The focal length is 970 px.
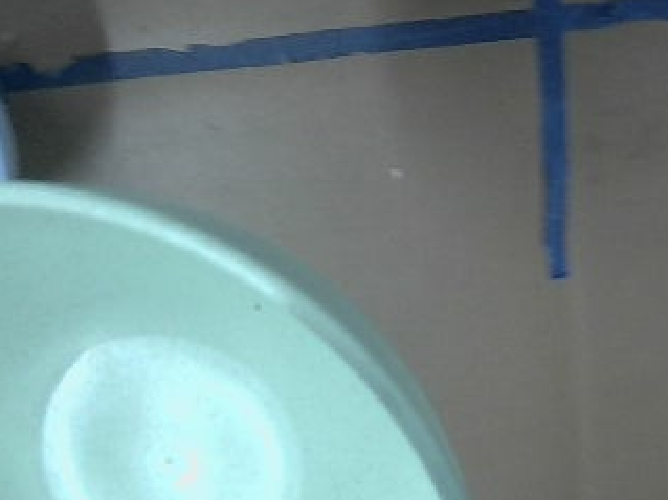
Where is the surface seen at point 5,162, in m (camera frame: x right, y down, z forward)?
(-0.115, -0.031, 0.349)

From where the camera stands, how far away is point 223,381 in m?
0.19

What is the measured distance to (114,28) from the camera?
35.5cm

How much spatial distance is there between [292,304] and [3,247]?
0.05m

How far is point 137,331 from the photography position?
0.18 metres

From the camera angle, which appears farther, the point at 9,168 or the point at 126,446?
the point at 9,168

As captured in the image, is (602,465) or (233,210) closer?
(233,210)

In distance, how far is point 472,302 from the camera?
15.05 inches

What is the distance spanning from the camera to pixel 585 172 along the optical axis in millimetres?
360

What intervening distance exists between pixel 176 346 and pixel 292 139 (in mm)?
189

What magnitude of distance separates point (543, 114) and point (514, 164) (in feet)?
0.07

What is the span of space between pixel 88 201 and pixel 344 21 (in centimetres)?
22.3

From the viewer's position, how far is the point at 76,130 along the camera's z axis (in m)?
0.37

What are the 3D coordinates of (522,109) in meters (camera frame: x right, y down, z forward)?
(0.070, -0.052, 0.353)

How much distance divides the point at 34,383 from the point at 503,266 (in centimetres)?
22.4

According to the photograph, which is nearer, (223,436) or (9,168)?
(223,436)

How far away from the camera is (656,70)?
1.130 feet

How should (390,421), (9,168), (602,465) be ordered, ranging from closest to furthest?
(390,421), (9,168), (602,465)

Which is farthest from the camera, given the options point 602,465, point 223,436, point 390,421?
point 602,465

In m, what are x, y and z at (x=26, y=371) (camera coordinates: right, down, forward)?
(-0.058, 0.023, 0.187)

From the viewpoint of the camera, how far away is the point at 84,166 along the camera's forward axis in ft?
1.23

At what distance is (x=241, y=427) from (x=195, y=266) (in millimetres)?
44

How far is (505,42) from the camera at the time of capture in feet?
1.13
